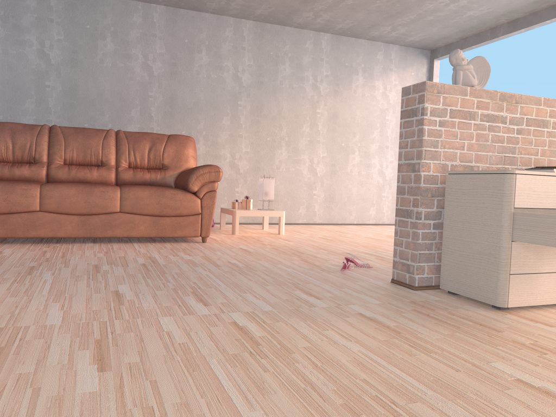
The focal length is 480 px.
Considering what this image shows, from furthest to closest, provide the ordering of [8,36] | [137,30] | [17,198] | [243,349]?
[137,30] → [8,36] → [17,198] → [243,349]

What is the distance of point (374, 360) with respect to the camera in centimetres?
144

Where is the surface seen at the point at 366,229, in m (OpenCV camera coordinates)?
(1.09, 0.26, 5.92)

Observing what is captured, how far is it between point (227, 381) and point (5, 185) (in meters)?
2.92

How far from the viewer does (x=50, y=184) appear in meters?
3.59

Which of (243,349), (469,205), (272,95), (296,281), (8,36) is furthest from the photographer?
(272,95)

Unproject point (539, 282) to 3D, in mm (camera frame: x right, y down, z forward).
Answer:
(1163, 330, 2142)

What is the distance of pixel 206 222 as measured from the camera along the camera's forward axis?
399 cm

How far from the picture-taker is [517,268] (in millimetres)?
2086

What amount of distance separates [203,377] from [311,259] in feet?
7.02

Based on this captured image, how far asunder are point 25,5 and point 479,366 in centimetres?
538

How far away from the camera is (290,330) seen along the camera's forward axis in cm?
169

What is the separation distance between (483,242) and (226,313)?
119cm

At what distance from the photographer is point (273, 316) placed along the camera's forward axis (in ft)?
6.14

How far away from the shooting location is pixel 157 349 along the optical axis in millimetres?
1457

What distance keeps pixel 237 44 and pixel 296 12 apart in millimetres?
809

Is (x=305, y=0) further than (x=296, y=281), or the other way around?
(x=305, y=0)

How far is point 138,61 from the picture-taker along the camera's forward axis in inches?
211

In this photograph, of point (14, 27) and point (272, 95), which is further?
point (272, 95)

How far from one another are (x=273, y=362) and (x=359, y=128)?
5.39 m

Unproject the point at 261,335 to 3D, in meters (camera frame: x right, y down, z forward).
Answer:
(-0.05, 0.43, 1.63)

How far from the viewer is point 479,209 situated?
2.20m

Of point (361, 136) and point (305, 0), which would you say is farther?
point (361, 136)
